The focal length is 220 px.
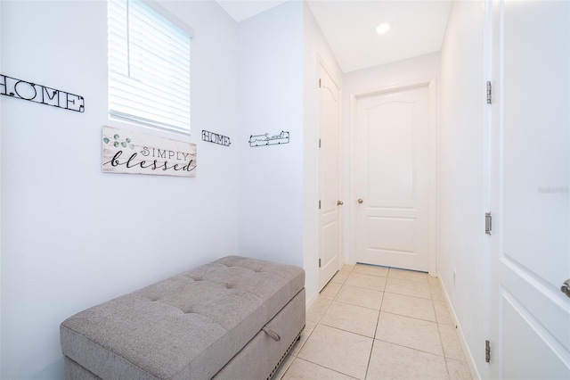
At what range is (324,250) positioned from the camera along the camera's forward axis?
250 cm

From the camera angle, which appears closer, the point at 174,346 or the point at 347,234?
the point at 174,346

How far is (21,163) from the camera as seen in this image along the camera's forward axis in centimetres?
99

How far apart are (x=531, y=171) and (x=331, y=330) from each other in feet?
5.26

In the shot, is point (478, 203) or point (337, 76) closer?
point (478, 203)

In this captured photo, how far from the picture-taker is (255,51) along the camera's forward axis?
7.13ft

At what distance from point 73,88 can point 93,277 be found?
3.29ft

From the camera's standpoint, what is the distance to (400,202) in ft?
9.89

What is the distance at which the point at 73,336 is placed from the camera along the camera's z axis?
915 millimetres

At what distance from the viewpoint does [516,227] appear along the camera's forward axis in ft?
2.90

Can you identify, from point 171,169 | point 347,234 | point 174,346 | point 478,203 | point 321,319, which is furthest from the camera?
point 347,234

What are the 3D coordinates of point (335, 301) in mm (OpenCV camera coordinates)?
(502, 1107, 2221)

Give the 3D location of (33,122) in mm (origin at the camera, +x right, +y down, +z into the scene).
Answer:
(-1161, -310, 1026)

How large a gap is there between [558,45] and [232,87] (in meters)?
2.11

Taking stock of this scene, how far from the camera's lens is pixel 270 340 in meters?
1.22

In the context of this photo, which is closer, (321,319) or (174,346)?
(174,346)

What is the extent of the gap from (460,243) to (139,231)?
2.27m

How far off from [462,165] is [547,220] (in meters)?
1.02

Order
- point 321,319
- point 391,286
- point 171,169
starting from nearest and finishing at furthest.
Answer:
point 171,169 < point 321,319 < point 391,286

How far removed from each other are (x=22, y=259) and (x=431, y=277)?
11.7ft

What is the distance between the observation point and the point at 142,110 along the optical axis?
145 centimetres

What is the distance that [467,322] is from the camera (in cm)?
147

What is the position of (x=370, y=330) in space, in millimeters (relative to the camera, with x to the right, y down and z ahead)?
(668, 1101, 1746)
